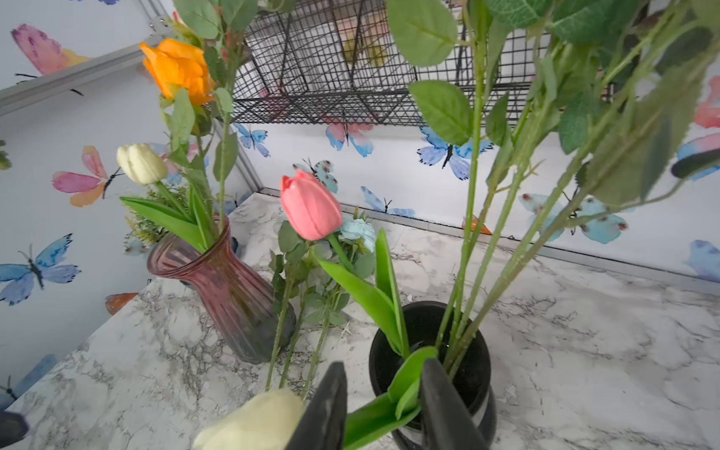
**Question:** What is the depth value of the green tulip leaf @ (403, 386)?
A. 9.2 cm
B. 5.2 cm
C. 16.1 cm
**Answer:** C. 16.1 cm

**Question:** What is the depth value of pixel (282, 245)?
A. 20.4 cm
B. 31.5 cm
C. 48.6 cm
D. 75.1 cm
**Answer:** C. 48.6 cm

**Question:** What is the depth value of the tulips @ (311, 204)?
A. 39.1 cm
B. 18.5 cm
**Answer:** B. 18.5 cm

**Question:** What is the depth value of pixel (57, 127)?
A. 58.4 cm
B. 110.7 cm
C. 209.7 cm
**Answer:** A. 58.4 cm

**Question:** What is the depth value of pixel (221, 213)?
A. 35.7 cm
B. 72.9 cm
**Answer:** A. 35.7 cm

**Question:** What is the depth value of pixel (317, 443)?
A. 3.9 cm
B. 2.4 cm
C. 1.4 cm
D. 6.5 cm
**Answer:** D. 6.5 cm

